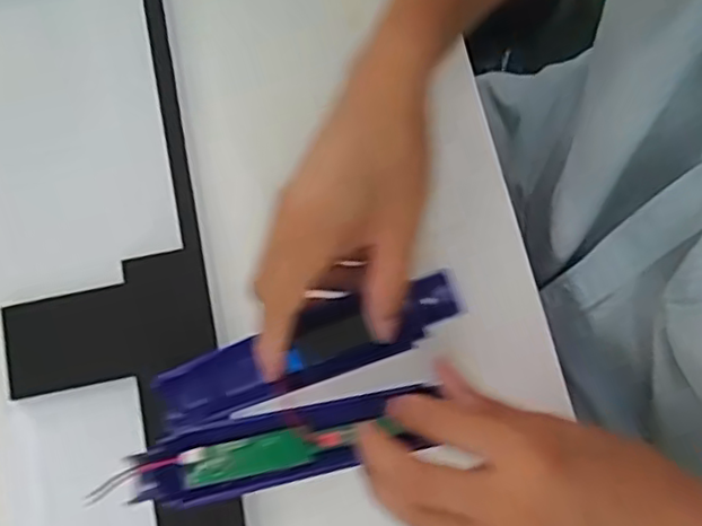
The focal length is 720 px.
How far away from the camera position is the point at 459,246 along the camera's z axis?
0.55 m

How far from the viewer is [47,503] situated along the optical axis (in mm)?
448

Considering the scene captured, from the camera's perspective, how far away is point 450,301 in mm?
372

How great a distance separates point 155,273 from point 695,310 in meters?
0.32

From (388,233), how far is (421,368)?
0.07 meters

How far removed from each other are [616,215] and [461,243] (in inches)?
6.42

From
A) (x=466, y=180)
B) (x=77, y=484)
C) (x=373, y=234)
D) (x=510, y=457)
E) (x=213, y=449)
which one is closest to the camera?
(x=510, y=457)

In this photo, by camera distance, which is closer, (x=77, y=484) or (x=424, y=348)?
(x=424, y=348)

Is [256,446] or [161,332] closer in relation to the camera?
[256,446]

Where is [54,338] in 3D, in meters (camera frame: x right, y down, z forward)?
(-0.190, 0.048, 0.458)

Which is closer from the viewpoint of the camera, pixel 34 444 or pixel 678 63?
pixel 678 63

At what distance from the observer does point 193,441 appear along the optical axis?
0.38 meters

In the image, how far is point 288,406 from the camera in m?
0.38

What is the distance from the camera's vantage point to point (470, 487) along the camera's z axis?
0.31 metres

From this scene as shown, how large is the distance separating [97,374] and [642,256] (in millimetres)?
338

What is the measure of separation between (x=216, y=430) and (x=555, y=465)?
177 millimetres

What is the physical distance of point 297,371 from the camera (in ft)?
1.24

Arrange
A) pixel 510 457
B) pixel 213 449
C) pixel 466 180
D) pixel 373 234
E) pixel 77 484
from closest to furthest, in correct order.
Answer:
pixel 510 457
pixel 373 234
pixel 213 449
pixel 77 484
pixel 466 180

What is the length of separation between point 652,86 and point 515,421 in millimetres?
171

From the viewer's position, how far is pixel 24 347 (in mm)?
460

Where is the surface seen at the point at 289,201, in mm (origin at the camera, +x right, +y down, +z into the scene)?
(-30, -30, 344)

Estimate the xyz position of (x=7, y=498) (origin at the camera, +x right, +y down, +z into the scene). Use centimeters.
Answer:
(-21.6, 14.8, 45.1)

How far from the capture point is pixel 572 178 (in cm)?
46.0
